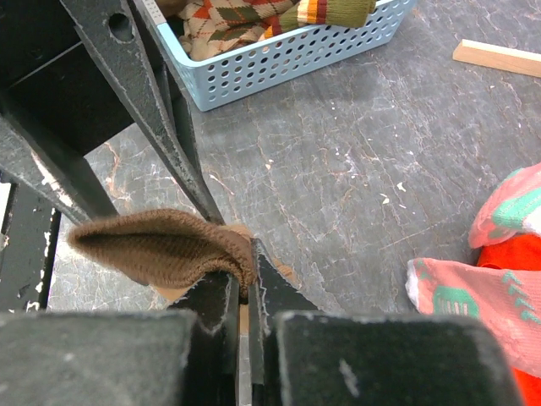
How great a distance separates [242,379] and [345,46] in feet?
1.412

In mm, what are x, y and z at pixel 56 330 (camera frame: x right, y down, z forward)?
(-20, 12, 32)

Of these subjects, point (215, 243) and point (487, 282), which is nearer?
point (215, 243)

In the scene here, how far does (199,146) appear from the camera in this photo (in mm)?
392

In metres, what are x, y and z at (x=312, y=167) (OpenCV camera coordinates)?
(0.044, -0.039, 0.396)

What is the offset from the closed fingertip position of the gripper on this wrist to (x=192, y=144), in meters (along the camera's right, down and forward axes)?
(-0.027, -0.045, 0.022)

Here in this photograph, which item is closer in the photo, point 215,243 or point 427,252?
point 215,243

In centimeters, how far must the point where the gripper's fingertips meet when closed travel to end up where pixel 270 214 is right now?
22.1

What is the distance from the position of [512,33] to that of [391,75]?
197 mm

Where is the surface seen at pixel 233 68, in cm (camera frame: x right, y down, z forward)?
(-3.7, -13.4, 36.3)

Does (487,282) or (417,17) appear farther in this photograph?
(417,17)

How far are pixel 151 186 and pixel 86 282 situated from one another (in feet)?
0.361

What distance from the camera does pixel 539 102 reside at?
464 mm

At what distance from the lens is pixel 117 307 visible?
1.049 feet

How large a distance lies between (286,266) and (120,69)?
261mm

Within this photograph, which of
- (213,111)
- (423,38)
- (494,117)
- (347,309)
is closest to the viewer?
(347,309)

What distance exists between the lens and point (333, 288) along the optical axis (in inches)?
13.66

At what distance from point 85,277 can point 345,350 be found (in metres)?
0.348

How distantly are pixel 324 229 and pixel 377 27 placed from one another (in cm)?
24.6

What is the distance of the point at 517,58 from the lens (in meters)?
0.461

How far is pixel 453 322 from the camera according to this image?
0.035 meters

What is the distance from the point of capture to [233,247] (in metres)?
0.121

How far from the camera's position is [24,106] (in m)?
0.139

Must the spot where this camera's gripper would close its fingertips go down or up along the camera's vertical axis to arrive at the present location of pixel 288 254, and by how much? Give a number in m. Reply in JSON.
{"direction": "down", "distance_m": 0.032}

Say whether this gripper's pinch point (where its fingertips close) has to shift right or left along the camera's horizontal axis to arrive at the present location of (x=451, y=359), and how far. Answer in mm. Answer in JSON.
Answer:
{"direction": "right", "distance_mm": 26}

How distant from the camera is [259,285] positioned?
9.4cm

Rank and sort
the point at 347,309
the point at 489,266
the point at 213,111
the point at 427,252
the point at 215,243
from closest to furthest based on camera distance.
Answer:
the point at 215,243 < the point at 489,266 < the point at 347,309 < the point at 427,252 < the point at 213,111
